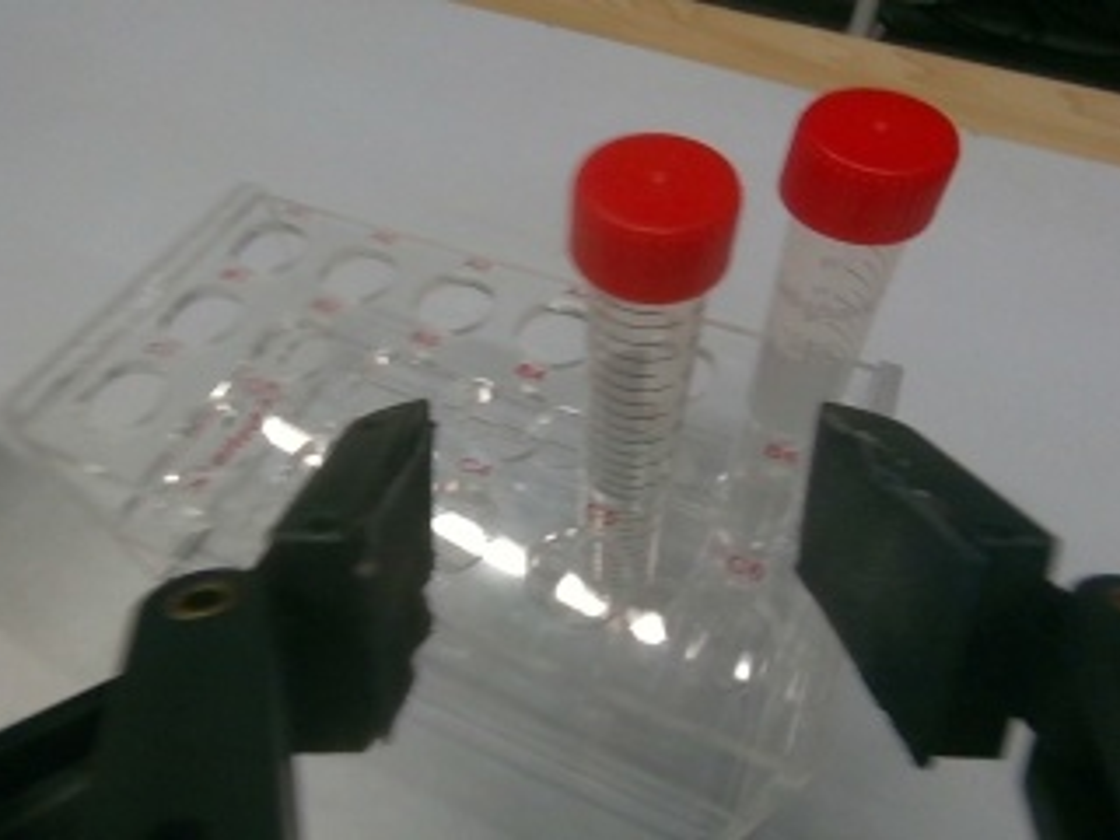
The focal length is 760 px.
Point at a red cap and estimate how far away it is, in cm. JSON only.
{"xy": [656, 194], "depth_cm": 8.9}
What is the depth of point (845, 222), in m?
0.10
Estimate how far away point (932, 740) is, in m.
0.07
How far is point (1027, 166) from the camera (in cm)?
29.8
